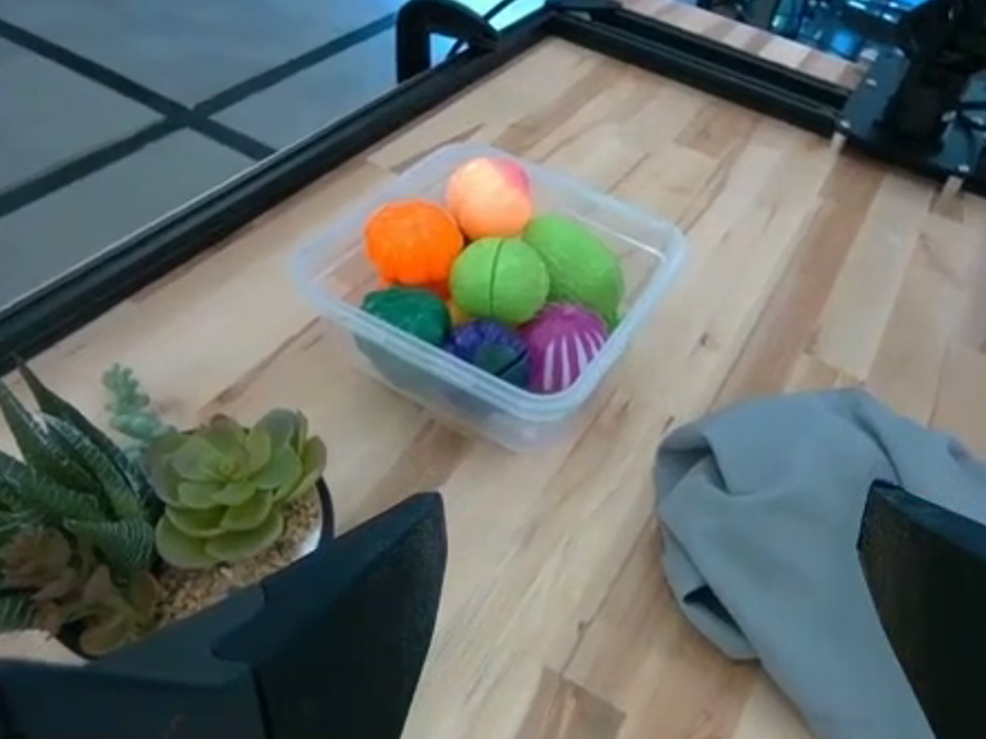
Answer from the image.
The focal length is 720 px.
Prompt: Which way, left or right, should the ribbed orange toy fruit located at <411, 230> be dragged across the image to reach the grey cloth located at <768, 468>?
Options: right | left
Response: right

Prompt: In the image, does the grey cloth located at <768, 468> appear up or down from the ribbed orange toy fruit located at <411, 230>?
Options: up | down
Response: down

Prompt: Does a forward translation of 10 cm carry the gripper's fingertips past the point level with the grey cloth located at <768, 468>?
Options: Yes | No
Response: No

